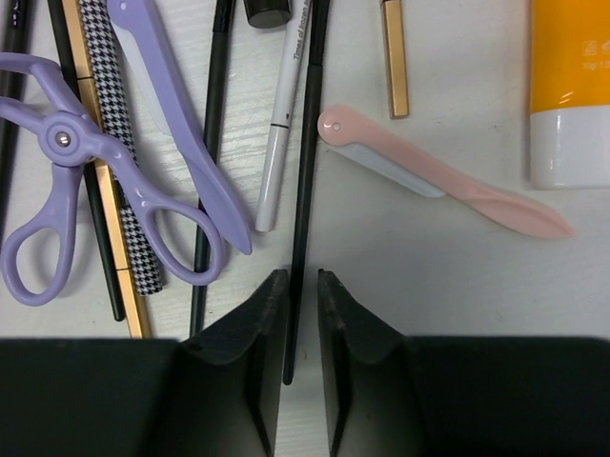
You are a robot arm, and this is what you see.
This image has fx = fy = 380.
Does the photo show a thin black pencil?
yes
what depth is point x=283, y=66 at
Roughly 137 mm from the viewpoint.
